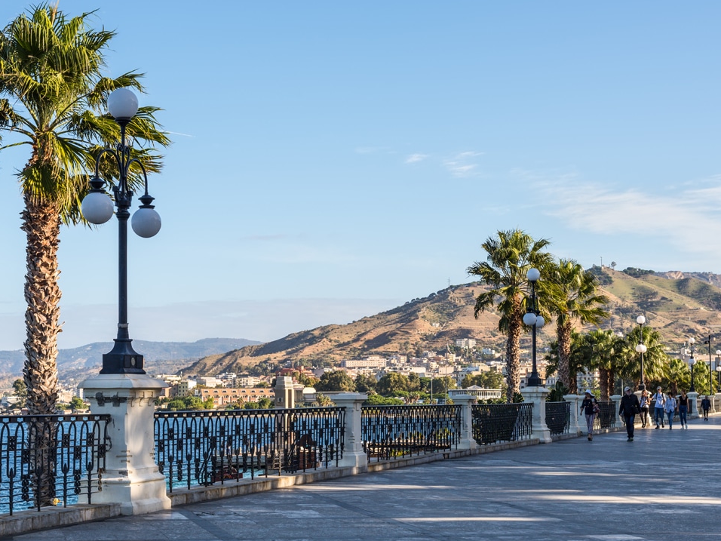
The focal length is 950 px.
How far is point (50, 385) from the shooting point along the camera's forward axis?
18.8m

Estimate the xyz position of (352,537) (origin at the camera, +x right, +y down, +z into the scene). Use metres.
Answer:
(-0.07, 2.55, 9.09)

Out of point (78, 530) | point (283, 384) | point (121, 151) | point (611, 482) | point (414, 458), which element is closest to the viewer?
point (78, 530)

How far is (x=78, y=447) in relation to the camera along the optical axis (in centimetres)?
1046

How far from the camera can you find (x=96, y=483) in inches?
425

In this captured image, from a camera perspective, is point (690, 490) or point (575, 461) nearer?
point (690, 490)

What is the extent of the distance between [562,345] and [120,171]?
36.1 metres

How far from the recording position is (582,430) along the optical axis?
31543 mm

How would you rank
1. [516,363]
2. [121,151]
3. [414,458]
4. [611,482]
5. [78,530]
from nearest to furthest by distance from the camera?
[78,530], [121,151], [611,482], [414,458], [516,363]

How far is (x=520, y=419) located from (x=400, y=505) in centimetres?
1418

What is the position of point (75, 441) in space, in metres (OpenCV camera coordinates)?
(-3.12, 1.87, 10.45)

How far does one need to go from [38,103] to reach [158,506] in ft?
32.6

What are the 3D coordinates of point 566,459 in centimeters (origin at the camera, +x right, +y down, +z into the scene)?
(433, 397, 2000)

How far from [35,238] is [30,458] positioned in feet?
29.6

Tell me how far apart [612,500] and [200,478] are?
551 centimetres

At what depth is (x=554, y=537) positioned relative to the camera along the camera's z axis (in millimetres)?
9159

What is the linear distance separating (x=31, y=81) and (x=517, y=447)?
14.3m

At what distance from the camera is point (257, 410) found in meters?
13.4

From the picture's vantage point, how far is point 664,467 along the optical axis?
1772cm

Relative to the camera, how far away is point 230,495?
41.0 feet

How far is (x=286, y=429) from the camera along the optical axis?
14.5 meters

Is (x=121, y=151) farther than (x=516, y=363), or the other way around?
(x=516, y=363)
